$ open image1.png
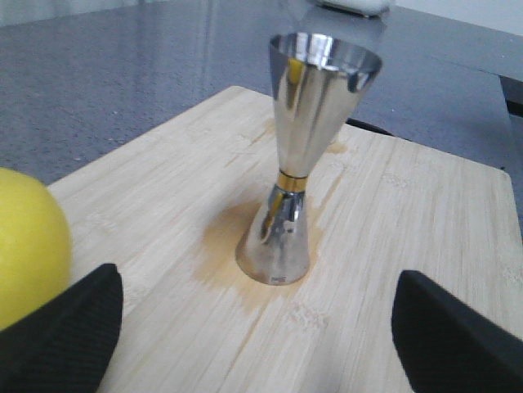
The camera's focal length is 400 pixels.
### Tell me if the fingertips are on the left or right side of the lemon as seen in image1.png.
right

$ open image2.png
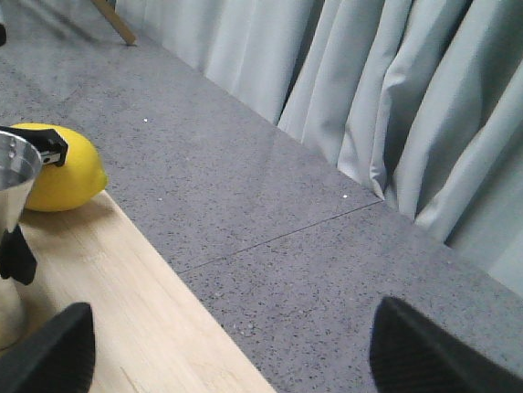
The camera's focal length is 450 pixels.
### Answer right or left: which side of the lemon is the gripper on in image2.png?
right

